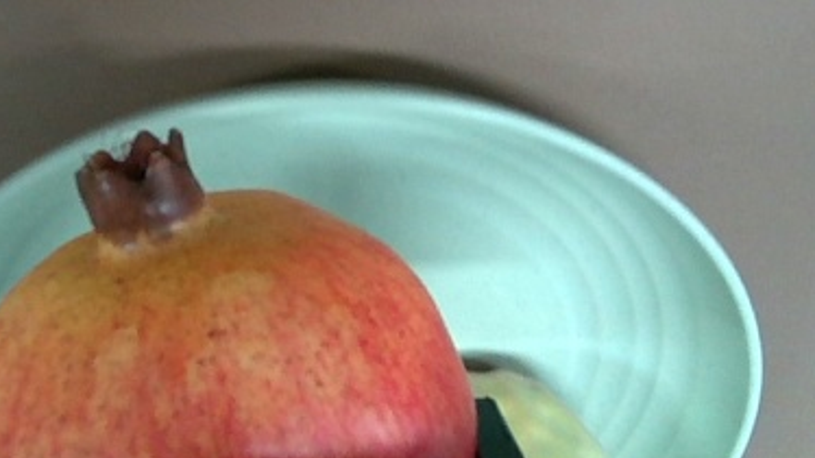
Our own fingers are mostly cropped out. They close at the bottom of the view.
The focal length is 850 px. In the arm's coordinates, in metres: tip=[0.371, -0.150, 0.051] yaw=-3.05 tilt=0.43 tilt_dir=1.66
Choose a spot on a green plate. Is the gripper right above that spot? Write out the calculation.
Green plate: pixel (572, 247)
Going straight down, the gripper lands at: (247, 253)
Error right in the image ≈ 0.080 m
Error up in the image ≈ 0.006 m
Image right, in the arm's axes = (cos(yaw), sin(yaw)) = (cos(-3.05), sin(-3.05)) = (-0.996, -0.091)
Image up, in the arm's axes = (-sin(yaw), cos(yaw)) = (0.091, -0.996)
Move = error right × image right + error up × image up = 0.080 × (-0.996, -0.091) + 0.006 × (0.091, -0.996) = (-0.079, -0.013) m
Goal = tip + move = (0.371, -0.150) + (-0.079, -0.013) = (0.292, -0.163) m
Distance to move = √((-0.079)² + (-0.013)²) = 0.080 m
Lined up (within 0.02 m)? 0.080 ≥ 0.02, so no
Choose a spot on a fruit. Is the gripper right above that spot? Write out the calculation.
Fruit: pixel (210, 424)
Going straight down, the gripper lands at: (247, 253)
Error right in the image ≈ 0.001 m
Error up in the image ≈ 0.054 m (measured parallel to the ground, though from here the point appears below the landing spot)
Image right, in the arm's axes = (cos(yaw), sin(yaw)) = (cos(-3.05), sin(-3.05)) = (-0.996, -0.091)
Image up, in the arm's axes = (-sin(yaw), cos(yaw)) = (0.091, -0.996)
Move = error right × image right + error up × image up = 0.001 × (-0.996, -0.091) + 0.054 × (0.091, -0.996) = (0.004, -0.054) m
Goal = tip + move = (0.371, -0.150) + (0.004, -0.054) = (0.375, -0.204) m
Distance to move = √(0.004² + (-0.054)²) = 0.054 m
Lined up (within 0.02 m)? 0.054 ≥ 0.02, so no
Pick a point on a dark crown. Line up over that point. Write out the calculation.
Dark crown: pixel (138, 184)
Going straight down, the gripper lands at: (247, 253)
Error right in the image ≈ -0.011 m
Error up in the image ≈ 0.068 m
Image right, in the arm's axes = (cos(yaw), sin(yaw)) = (cos(-3.05), sin(-3.05)) = (-0.996, -0.091)
Image up, in the arm's axes = (-sin(yaw), cos(yaw)) = (0.091, -0.996)
Move = error right × image right + error up × image up = -0.011 × (-0.996, -0.091) + 0.068 × (0.091, -0.996) = (0.017, -0.067) m
Goal = tip + move = (0.371, -0.150) + (0.017, -0.067) = (0.388, -0.217) m
Distance to move = √(0.017² + (-0.067)²) = 0.069 m
Already lined up (within 0.02 m)? 0.069 ≥ 0.02, so no
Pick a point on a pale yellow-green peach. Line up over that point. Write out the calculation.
Pale yellow-green peach: pixel (550, 428)
Going straight down, the gripper lands at: (247, 253)
Error right in the image ≈ 0.078 m
Error up in the image ≈ -0.045 m
Image right, in the arm's axes = (cos(yaw), sin(yaw)) = (cos(-3.05), sin(-3.05)) = (-0.996, -0.091)
Image up, in the arm's axes = (-sin(yaw), cos(yaw)) = (0.091, -0.996)
Move = error right × image right + error up × image up = 0.078 × (-0.996, -0.091) + (-0.045) × (0.091, -0.996) = (-0.082, 0.038) m
Goal = tip + move = (0.371, -0.150) + (-0.082, 0.038) = (0.289, -0.112) m
Distance to move = √((-0.082)² + 0.038²) = 0.090 m
Already lined up (within 0.02 m)? 0.090 ≥ 0.02, so no
